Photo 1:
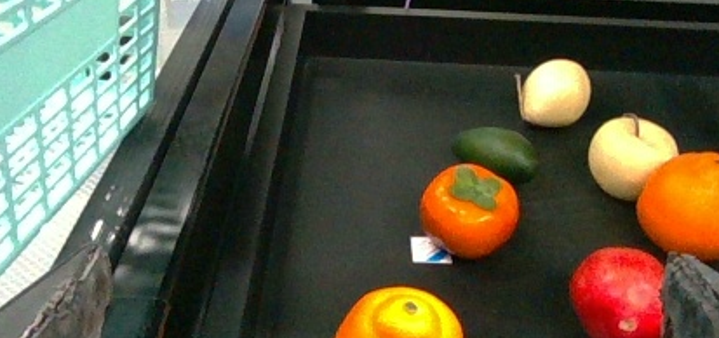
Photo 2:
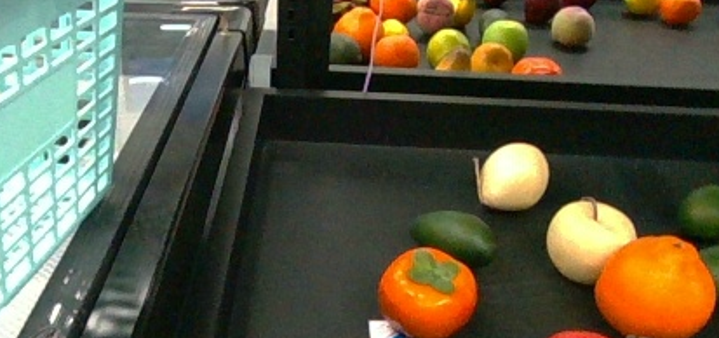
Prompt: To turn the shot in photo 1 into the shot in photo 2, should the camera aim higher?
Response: yes

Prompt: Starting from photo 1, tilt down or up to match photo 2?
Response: up

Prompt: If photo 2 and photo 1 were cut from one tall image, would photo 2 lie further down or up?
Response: up

